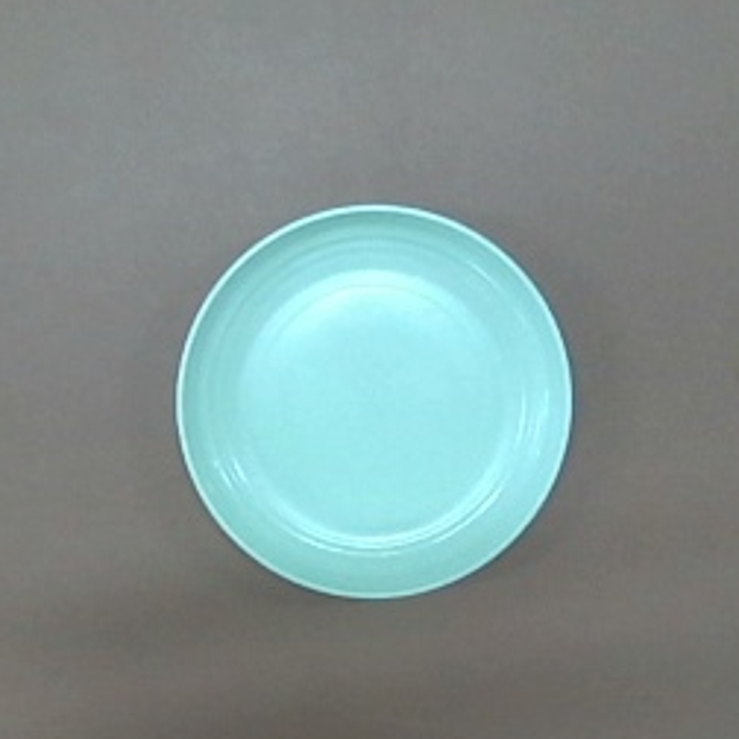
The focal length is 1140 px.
> Looking at the picture, what's the actual width of the green plate, in cm? Round it. Digits only.
20
> Please report the distance between the lens and the green plate. (in cm) Round it. Digits only.
59
